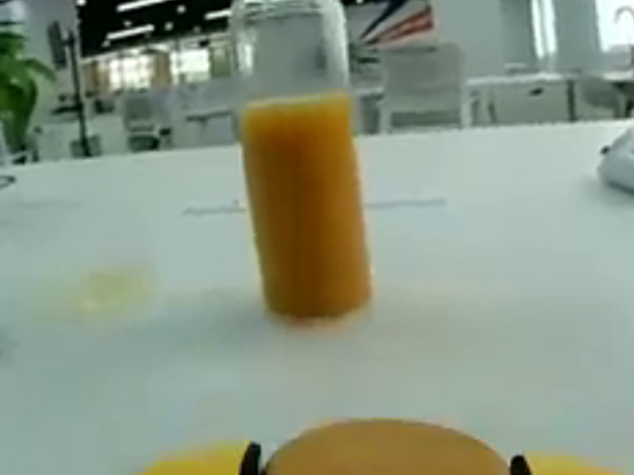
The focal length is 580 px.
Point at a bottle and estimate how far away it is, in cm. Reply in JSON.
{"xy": [286, 17], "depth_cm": 29.4}
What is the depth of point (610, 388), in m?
0.227
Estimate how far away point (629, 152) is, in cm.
55.3
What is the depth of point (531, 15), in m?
5.101
